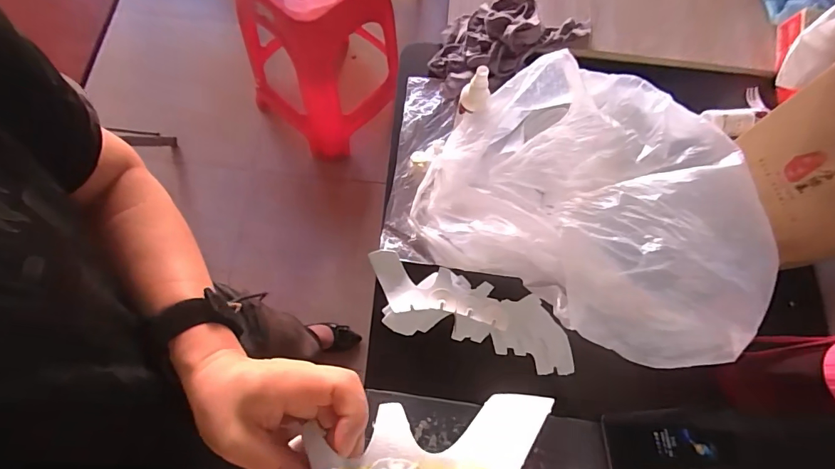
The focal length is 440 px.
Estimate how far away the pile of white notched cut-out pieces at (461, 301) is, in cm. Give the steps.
Endpoints: (380, 286), (570, 346)
True size ≈ 25.0 cm
Apparent size = sqrt((570 - 380)^2 + (346 - 286)^2) = 199 px
Distance = focal length * true size / apparent size = 440 * 25.0 / 199 = 55.3 cm
